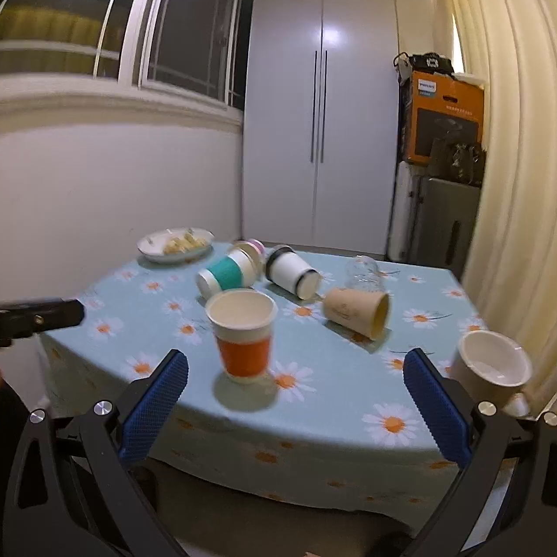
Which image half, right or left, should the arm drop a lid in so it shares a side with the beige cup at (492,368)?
right
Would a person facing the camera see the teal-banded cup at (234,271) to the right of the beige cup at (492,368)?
yes
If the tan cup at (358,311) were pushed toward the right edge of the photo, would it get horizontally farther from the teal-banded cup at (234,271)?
yes
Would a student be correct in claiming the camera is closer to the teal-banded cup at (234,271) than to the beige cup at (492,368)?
no
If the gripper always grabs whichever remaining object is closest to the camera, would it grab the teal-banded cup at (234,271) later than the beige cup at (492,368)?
yes
